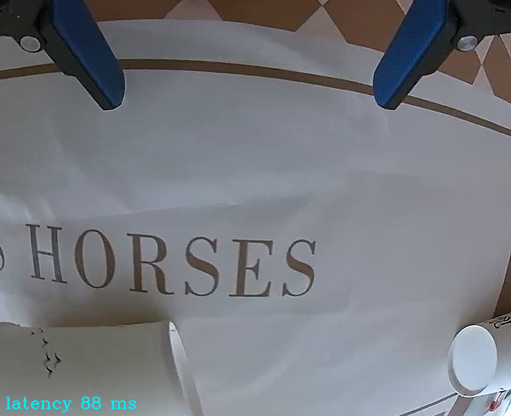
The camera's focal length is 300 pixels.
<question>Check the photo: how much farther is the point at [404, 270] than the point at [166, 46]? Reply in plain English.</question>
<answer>The point at [404, 270] sits deeper in the scene than the point at [166, 46], by 1.5 in.</answer>
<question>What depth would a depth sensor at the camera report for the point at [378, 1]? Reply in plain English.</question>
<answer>The distance from the camera to the point at [378, 1] is 4.9 in.</answer>
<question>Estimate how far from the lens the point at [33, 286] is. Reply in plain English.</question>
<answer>Seen from the camera, the point at [33, 286] lies at a depth of 4.8 in.</answer>
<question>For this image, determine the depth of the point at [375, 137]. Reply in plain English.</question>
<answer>Along the camera's viewing axis, the point at [375, 137] is 5.4 in out.</answer>
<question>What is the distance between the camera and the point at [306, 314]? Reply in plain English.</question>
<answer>The camera sees the point at [306, 314] at a depth of 5.8 in.</answer>
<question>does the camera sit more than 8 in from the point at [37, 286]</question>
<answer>no</answer>
